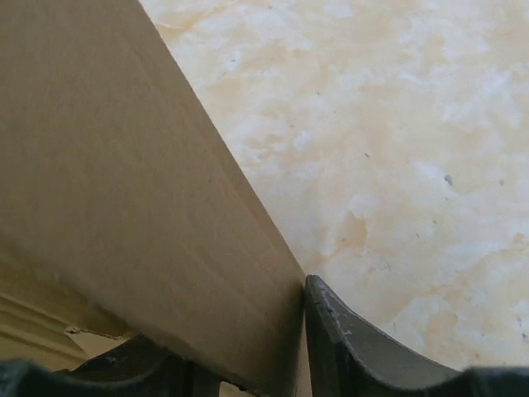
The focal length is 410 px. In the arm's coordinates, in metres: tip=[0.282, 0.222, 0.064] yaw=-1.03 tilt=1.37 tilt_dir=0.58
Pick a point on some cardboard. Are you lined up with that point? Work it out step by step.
Cardboard: pixel (50, 152)
Where the gripper would land if it went straight down: (266, 284)
Offset right in the picture ≈ -0.010 m
Offset up in the picture ≈ -0.017 m (measured in the arm's xy plane; from this camera angle, the point appears above the landing spot)
Picture right, in the arm's axes = (cos(yaw), sin(yaw)) = (cos(-1.03), sin(-1.03)) = (0.515, -0.857)
Picture up, in the arm's axes = (-sin(yaw), cos(yaw)) = (0.857, 0.515)
Move = offset right · picture right + offset up · picture up = -0.010 · (0.515, -0.857) + (-0.017) · (0.857, 0.515) = (-0.020, 0.000) m
Goal = tip + move = (0.282, 0.222) + (-0.020, 0.000) = (0.262, 0.222) m
Length of the move = √((-0.020)² + 0.000²) = 0.02000 m
Lined up (within 0.02 m)? 0.02000 ≥ 0.02, so no
